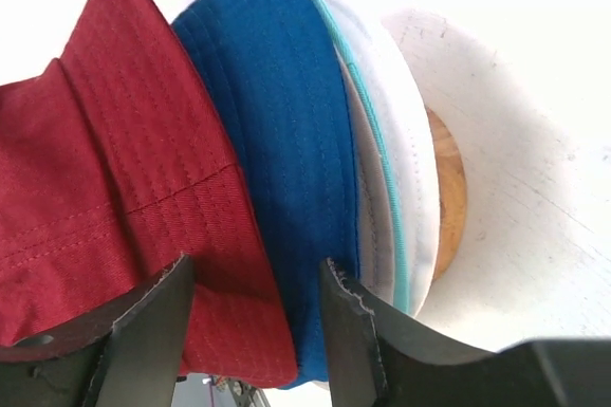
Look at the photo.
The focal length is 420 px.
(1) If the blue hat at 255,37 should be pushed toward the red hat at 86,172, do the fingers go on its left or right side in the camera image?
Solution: Right.
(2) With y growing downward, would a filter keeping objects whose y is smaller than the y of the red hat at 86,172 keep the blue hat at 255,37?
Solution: Yes.
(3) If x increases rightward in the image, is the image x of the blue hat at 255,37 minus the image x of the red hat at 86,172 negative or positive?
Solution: Positive.
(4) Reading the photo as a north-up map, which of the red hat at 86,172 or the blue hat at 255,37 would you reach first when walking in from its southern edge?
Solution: The red hat.
